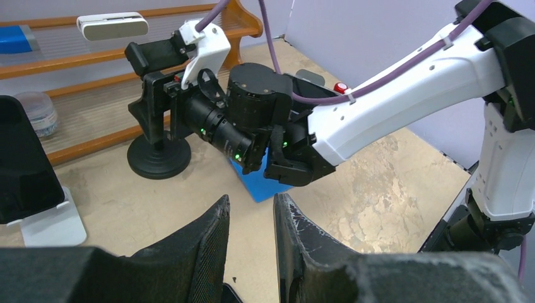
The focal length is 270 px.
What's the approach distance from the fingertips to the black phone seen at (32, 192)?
about 11.1 centimeters
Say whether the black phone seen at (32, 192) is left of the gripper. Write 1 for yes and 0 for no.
1
